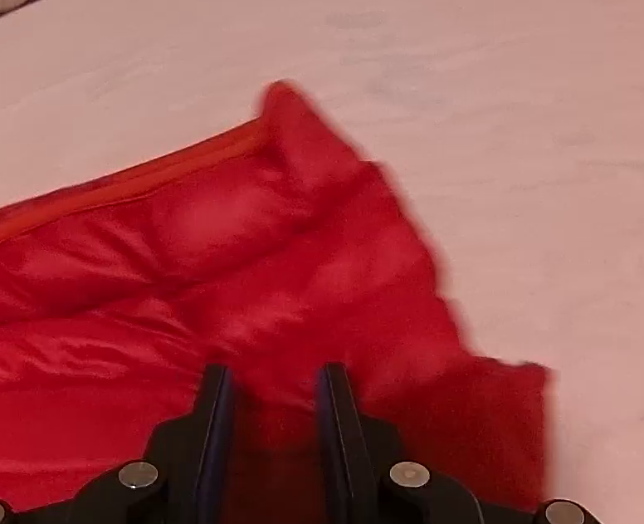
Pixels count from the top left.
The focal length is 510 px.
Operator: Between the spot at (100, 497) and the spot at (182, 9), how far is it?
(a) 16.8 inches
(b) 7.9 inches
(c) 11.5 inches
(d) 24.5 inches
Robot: a
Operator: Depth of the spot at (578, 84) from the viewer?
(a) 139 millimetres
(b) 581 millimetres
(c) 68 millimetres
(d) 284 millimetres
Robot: d
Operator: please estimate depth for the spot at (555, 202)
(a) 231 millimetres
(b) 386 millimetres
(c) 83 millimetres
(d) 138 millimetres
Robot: a
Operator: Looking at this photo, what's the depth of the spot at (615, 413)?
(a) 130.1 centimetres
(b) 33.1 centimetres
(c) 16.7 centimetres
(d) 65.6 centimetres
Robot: c
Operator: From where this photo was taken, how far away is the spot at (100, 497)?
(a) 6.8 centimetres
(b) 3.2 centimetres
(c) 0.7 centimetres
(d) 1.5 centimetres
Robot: a
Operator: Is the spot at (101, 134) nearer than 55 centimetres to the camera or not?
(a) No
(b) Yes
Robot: b
